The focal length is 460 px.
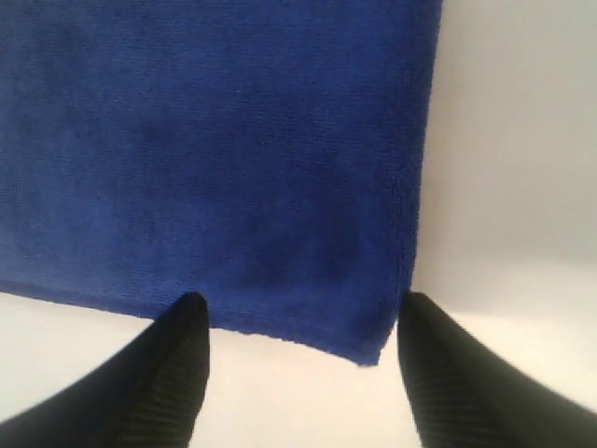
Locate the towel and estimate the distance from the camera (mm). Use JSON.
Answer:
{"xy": [234, 140], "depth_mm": 141}

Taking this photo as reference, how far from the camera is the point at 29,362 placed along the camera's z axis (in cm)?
18.8

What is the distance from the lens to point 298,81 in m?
0.133

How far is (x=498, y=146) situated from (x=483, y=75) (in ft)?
0.065

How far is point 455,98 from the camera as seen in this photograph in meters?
0.130

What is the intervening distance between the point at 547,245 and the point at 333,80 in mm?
74

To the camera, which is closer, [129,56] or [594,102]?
[594,102]

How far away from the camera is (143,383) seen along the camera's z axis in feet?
0.271

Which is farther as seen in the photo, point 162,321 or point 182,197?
point 182,197

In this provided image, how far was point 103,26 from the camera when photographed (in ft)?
0.473

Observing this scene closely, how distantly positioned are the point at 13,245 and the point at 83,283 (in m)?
0.029

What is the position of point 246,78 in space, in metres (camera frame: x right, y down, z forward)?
(-0.015, -0.037, 0.138)

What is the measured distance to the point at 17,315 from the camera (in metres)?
0.187

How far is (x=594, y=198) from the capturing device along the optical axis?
0.123 m

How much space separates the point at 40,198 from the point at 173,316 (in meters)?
0.086

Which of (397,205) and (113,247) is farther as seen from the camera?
(113,247)

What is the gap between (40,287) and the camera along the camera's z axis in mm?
167

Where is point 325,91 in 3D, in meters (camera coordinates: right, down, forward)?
(0.008, -0.032, 0.131)
